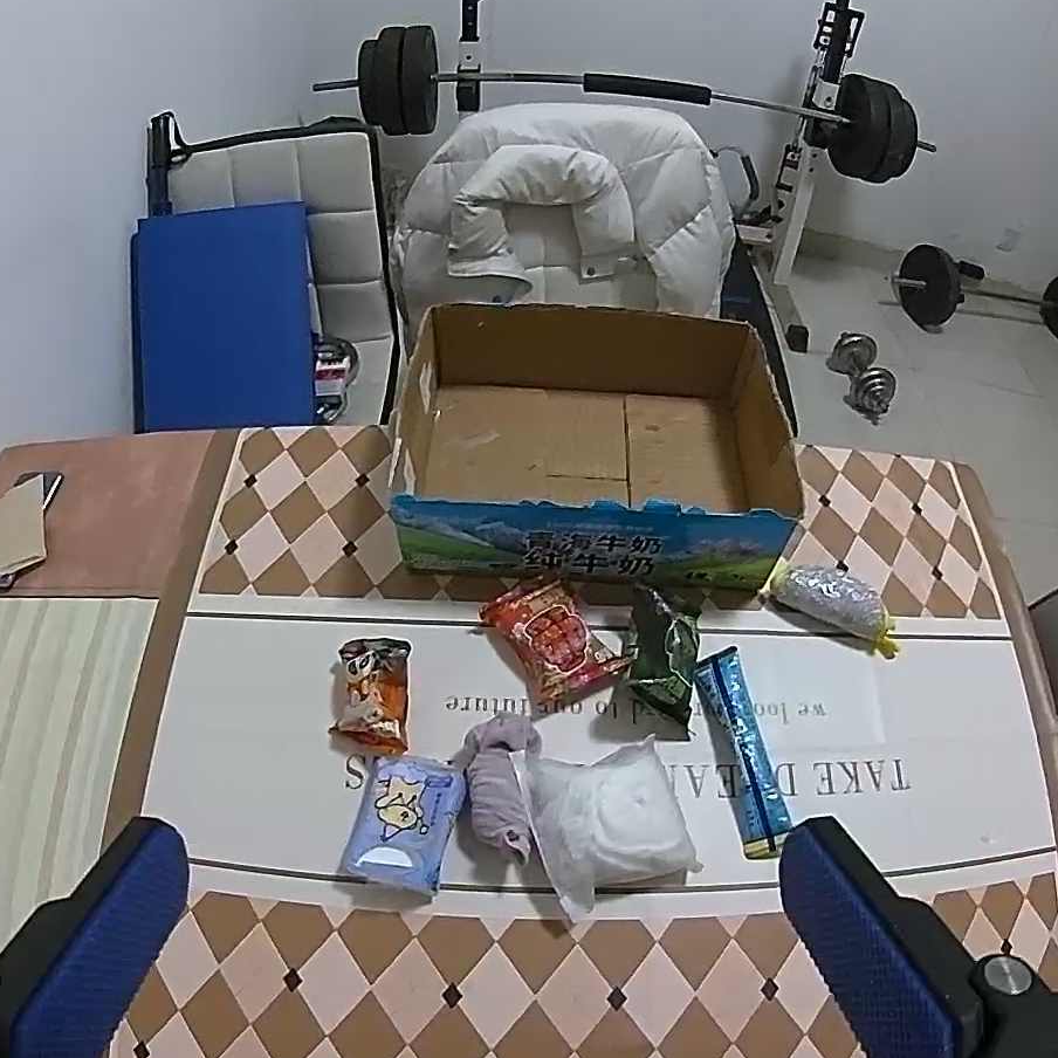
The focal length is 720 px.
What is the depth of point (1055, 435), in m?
1.700
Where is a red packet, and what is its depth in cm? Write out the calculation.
Position in the image: (555, 636)
Edges: (519, 664), (584, 620)
Size in pixels = sqrt((584 - 519)^2 + (664 - 620)^2) = 78 px
Physical size: about 6.1 cm
Distance = focal length * physical size / size in pixels = 720 * 6.1 / 78 = 56.3 cm
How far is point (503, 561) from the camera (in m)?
0.594
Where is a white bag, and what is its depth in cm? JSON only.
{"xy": [613, 817], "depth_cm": 46.2}
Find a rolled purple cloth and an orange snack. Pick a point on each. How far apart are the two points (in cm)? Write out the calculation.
Rolled purple cloth: at (502, 782), depth: about 49.6 cm
Orange snack: at (376, 694), depth: about 52.6 cm
Offset in the image plane: about 11.0 cm
Depth offset = 52.6 - 49.6 = 3.0 cm
Straight-line distance = sqrt(offset in the image plane^2 + depth offset^2) = sqrt(11.0^2 + 3.0^2) = 11.4 cm
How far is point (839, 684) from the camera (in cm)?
56.4
